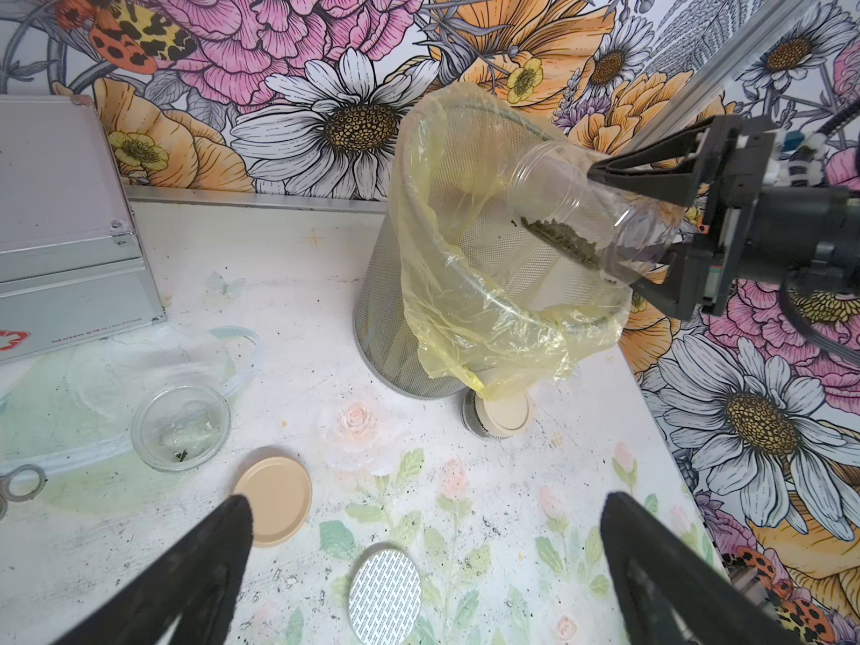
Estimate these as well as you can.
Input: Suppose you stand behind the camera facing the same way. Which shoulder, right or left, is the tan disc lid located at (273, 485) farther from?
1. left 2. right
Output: 2.
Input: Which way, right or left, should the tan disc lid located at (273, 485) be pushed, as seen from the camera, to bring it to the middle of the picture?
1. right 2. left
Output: 1.
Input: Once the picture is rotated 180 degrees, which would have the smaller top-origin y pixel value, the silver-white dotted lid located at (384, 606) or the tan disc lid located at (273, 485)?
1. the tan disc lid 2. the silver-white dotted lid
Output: 2.
